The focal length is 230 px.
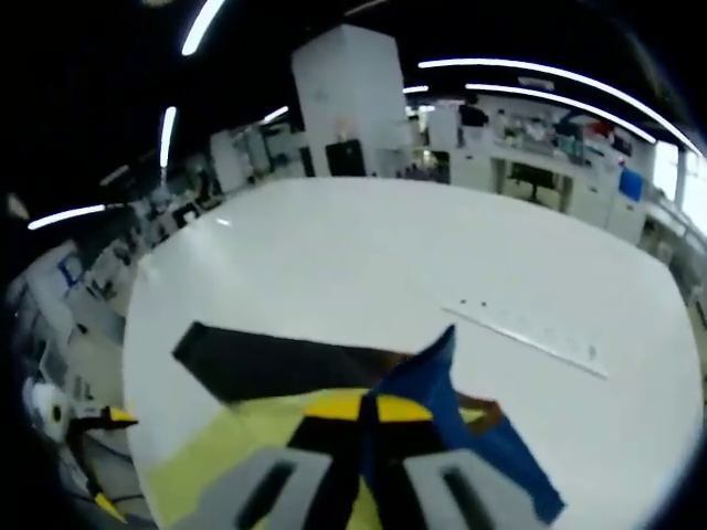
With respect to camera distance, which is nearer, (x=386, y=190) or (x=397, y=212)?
(x=397, y=212)

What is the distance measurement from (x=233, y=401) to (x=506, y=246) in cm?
57.2

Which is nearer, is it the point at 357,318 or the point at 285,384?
the point at 285,384

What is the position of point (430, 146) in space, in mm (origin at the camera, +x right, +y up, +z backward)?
(658, 1354, -1914)

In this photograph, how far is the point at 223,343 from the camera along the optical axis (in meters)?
0.34

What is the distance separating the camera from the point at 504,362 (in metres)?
0.24

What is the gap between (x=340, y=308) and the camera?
0.37m

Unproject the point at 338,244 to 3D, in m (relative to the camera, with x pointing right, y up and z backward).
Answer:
(-0.057, 0.094, -0.537)

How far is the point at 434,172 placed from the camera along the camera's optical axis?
8.066 feet

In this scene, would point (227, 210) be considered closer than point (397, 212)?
No

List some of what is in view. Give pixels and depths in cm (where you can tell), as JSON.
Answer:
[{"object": "pale ruler-like strip", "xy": [530, 331], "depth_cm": 26.7}, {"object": "blue sleeve", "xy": [436, 398]}]

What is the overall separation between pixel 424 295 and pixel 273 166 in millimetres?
5451

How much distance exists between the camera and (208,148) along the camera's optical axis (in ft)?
11.94

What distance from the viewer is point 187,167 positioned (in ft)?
11.57

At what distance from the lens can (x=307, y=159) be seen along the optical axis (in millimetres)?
2853

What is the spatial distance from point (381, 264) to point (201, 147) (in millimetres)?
5595

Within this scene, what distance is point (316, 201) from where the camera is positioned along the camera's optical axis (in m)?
0.85

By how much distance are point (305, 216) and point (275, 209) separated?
246mm
